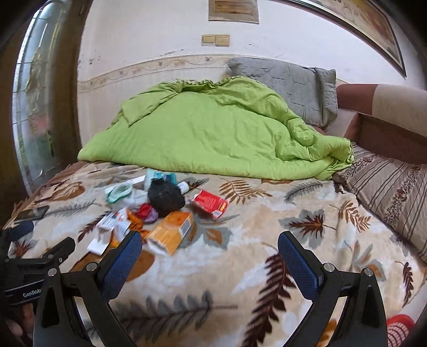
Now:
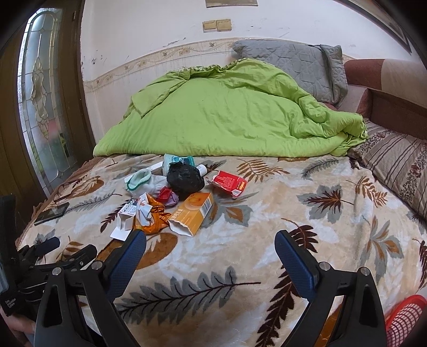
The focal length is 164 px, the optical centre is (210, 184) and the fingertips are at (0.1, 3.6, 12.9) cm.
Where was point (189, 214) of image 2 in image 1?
[167, 233]
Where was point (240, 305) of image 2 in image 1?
[217, 329]
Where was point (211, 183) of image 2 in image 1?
[192, 202]
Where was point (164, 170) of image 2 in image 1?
[145, 185]
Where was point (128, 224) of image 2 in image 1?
[106, 238]
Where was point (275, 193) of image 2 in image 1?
[257, 216]
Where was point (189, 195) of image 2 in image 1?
[169, 213]
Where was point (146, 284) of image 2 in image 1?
[122, 302]
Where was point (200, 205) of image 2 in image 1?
[179, 225]
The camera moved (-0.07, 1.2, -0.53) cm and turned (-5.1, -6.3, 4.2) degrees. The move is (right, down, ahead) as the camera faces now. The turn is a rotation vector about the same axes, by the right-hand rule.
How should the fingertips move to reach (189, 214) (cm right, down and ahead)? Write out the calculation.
In image 1: (167, 233)
Lens distortion: small
With the camera's turn undone = (167, 233) rotated by (5.1, 6.3, -4.2) degrees = (190, 219)
Parallax in y = 219 - 214 = 5 px, too small to triangulate
Depth: about 29.1 cm
Right of the camera: about -3.9 cm
Down from the camera: about 5.4 cm
From the fingertips = (right, down, depth) - fingertips = (-3.9, 5.4, 29.1) - (0.1, 3.6, 12.9) = (-4.0, 1.8, 16.2) cm
If I closed now, would that point be between the fingertips? no
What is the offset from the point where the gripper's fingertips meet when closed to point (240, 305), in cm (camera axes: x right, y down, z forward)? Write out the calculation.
In image 1: (217, 329)
Lens distortion: too large to triangulate
Depth: about 15.9 cm
Right of the camera: about 3.7 cm
Down from the camera: about 14.9 cm
From the fingertips = (right, down, depth) - fingertips = (3.7, 14.9, 15.9) - (0.1, 3.6, 12.9) = (3.6, 11.3, 3.0) cm
If I closed now, would that point be between the fingertips? no
